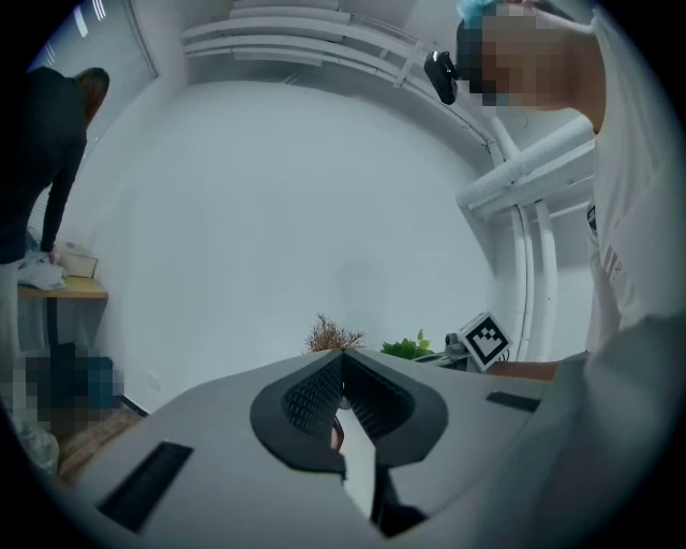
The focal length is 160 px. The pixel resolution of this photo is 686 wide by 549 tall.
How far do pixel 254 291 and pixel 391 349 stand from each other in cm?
60.5

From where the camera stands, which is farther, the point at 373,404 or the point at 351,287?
the point at 351,287

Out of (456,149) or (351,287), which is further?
(456,149)

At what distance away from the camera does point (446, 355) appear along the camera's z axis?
8.73 inches

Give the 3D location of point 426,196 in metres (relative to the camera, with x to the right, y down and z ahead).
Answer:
(0.556, -0.505, 0.945)

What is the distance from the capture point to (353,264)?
0.755 metres

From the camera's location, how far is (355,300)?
73.4 centimetres

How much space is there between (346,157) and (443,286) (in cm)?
96.3

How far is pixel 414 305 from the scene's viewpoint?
0.813m

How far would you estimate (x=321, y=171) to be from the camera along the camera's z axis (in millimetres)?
781

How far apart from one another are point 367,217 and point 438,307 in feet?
2.164

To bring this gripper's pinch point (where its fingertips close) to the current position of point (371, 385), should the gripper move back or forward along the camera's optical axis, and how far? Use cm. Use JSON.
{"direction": "back", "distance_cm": 3.1}

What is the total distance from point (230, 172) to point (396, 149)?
3.458 ft

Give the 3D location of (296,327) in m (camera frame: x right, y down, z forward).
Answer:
(-0.195, 0.234, 0.657)

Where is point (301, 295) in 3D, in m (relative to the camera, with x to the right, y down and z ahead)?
(-0.173, 0.097, 0.680)

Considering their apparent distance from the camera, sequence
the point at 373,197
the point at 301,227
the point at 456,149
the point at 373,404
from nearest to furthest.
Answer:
the point at 373,404, the point at 301,227, the point at 373,197, the point at 456,149

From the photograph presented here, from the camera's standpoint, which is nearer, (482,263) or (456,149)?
(482,263)

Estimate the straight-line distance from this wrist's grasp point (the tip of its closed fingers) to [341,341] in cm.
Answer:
55.5

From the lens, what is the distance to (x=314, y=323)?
0.675m

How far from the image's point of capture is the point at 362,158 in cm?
85.9

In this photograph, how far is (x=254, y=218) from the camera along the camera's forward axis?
26.44 inches

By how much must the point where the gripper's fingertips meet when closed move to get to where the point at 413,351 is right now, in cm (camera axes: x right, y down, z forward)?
(26.0, 24.3, 43.7)

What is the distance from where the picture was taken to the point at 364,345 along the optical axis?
2.353 feet

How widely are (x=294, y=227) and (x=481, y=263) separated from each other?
134.6cm

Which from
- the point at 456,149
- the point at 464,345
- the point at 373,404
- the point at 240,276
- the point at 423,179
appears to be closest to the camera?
the point at 373,404

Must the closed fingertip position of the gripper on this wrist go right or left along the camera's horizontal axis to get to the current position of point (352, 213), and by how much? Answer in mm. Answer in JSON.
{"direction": "right", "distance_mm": 43}

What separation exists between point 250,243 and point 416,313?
0.890 m
